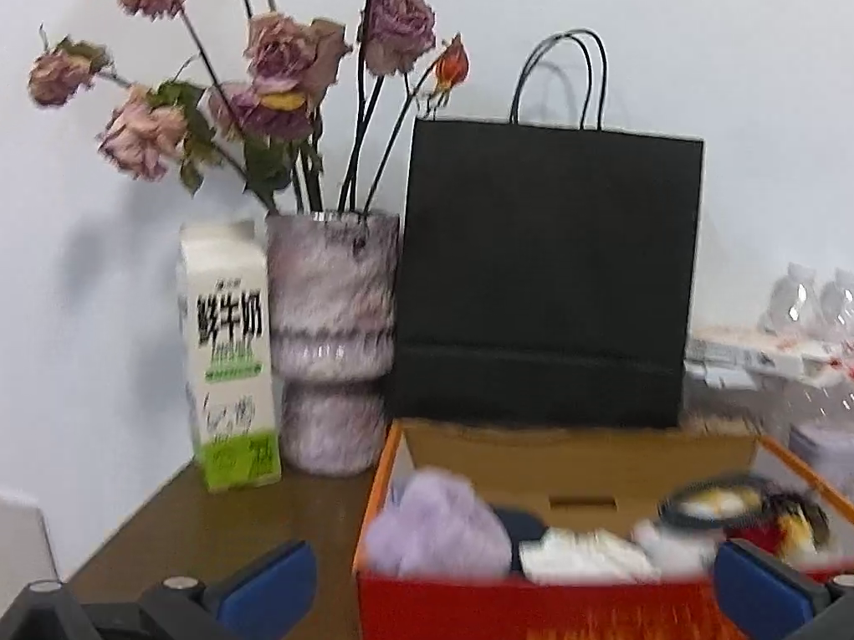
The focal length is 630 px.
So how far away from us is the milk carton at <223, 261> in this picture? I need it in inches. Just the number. 18.6
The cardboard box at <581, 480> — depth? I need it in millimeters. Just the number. 534
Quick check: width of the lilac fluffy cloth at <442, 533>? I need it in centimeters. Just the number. 5.4
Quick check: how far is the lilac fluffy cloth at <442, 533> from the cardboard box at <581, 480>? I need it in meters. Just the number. 0.254
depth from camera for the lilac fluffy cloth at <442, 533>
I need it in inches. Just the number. 11.7
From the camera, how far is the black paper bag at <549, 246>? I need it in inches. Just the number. 20.3
